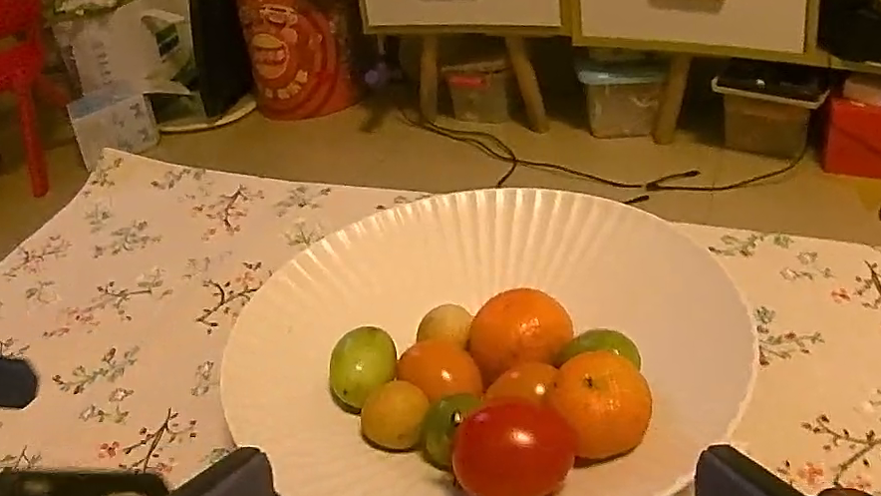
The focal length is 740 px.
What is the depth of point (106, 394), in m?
0.331
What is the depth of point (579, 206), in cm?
35.3
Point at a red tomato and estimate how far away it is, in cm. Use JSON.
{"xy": [512, 454], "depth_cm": 22.0}
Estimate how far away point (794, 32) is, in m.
0.995
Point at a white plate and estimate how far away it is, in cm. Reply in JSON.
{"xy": [311, 304], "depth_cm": 32.4}
